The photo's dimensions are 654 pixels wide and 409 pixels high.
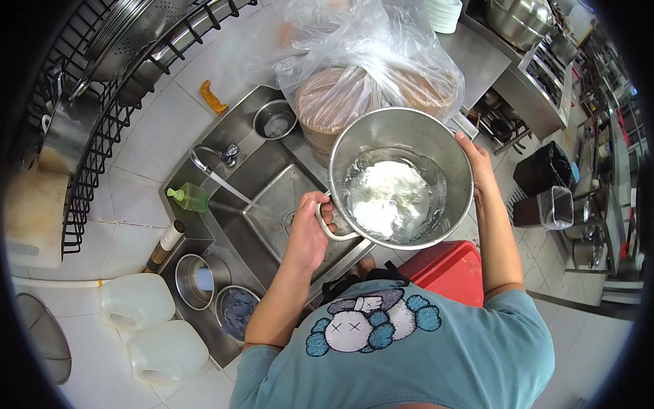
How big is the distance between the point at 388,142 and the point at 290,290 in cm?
41.5

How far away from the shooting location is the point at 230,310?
538 millimetres

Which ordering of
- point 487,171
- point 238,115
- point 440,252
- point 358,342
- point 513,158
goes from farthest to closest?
point 513,158, point 440,252, point 238,115, point 487,171, point 358,342

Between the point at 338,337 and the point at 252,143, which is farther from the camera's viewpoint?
the point at 252,143

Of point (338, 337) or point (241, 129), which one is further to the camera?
point (241, 129)

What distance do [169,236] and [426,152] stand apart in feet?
2.366

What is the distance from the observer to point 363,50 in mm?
352

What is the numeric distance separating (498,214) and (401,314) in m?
0.241

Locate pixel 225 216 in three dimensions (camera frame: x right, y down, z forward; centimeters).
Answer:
(-39.6, 4.6, 76.5)

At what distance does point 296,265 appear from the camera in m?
0.309

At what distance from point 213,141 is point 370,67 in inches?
20.90

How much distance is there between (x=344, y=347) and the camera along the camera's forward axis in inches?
8.93

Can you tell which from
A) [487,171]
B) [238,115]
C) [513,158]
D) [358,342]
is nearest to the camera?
[358,342]

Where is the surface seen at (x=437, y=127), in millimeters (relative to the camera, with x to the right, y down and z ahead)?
(215, -151, 357)

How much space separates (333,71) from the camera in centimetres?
41.5

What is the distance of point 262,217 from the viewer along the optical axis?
94.1cm

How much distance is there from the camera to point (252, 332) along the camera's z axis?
13.18 inches

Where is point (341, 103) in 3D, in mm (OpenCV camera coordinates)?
(29, -207, 403)

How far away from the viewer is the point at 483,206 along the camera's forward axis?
308mm

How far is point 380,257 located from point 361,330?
124.2 cm

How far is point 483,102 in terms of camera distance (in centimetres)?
116.1

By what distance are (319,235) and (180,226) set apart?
429mm

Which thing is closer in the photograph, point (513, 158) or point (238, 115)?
point (238, 115)
